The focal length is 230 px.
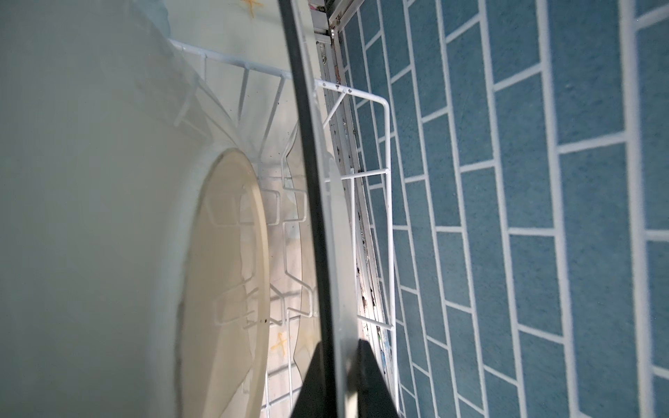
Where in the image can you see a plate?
(336,235)

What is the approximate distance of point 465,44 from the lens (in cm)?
23.4

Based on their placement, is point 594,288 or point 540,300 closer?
point 594,288

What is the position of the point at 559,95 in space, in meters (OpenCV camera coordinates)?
(0.170, -0.090, 0.184)

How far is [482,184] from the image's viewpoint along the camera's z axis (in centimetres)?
24.3

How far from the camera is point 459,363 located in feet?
1.014

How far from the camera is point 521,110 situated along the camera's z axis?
0.673 feet

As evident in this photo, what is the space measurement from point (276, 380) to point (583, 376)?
29.7cm

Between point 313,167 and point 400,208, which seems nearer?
point 313,167

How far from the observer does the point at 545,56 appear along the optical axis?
186 mm

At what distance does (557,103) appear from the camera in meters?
0.185

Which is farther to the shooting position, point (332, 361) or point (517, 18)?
point (517, 18)

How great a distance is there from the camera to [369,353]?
0.085 metres

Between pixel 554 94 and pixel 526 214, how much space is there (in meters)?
0.093

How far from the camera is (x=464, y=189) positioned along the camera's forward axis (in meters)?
0.261

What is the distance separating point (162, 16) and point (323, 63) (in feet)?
0.629

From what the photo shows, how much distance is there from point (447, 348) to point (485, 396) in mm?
59

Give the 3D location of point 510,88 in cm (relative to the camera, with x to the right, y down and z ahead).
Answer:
(15.1, -10.8, 20.8)
